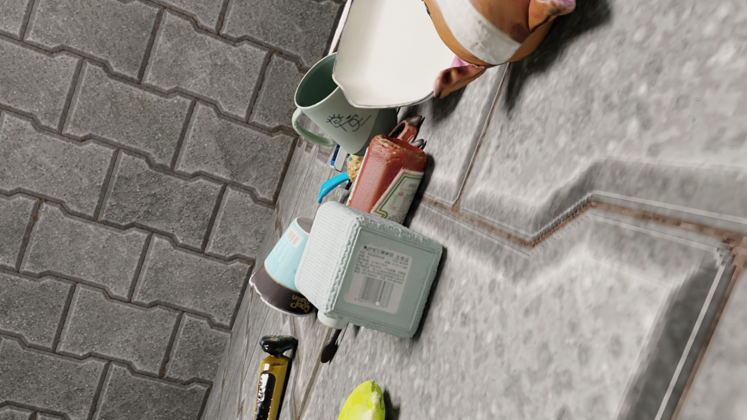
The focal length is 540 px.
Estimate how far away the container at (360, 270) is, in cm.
44.6
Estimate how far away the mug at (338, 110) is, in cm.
64.4
